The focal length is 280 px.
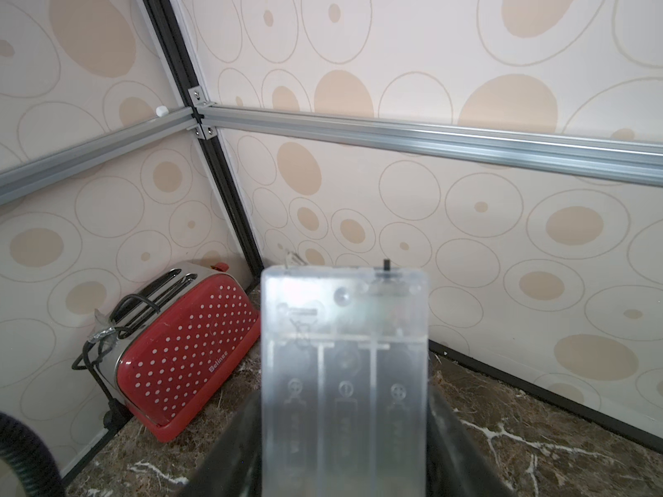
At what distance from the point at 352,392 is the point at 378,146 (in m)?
0.367

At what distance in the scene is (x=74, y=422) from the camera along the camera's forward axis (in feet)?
1.800

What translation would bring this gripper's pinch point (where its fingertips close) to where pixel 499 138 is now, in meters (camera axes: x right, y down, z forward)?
(0.191, -0.169, 0.218)

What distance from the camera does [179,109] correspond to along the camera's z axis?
1.804 feet

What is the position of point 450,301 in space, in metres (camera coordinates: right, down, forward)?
(0.237, 0.098, 0.543)

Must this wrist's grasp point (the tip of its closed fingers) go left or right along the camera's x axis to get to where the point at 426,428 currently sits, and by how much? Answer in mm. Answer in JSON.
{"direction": "right", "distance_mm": 24}

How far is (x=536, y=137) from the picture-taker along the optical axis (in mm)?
301

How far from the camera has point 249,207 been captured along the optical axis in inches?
28.22

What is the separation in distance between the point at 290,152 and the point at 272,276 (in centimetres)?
49.5

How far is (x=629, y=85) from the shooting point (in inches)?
9.88

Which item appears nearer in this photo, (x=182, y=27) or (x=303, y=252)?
(x=182, y=27)

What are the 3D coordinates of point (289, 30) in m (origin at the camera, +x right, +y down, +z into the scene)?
(-0.058, -0.289, 0.395)

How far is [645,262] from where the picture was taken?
0.330 metres

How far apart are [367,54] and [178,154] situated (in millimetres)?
432

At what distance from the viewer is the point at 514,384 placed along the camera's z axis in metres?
0.536

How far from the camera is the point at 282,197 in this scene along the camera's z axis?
0.628 metres

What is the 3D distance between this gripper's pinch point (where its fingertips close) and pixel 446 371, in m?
0.542

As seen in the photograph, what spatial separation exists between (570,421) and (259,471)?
2.037 feet

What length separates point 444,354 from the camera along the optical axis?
590mm

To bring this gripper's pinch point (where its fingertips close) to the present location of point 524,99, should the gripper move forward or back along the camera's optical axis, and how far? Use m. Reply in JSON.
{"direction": "forward", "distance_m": 0.204}

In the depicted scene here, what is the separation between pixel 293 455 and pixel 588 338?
55.9cm

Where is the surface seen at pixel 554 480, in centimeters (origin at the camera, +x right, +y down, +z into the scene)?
(34.4, 33.3, 41.5)

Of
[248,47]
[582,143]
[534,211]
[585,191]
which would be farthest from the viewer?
[248,47]

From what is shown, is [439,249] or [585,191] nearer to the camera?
[585,191]

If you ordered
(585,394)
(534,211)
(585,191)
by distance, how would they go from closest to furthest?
1. (585,191)
2. (534,211)
3. (585,394)

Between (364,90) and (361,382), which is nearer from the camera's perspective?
(361,382)

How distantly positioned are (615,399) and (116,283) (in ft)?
3.045
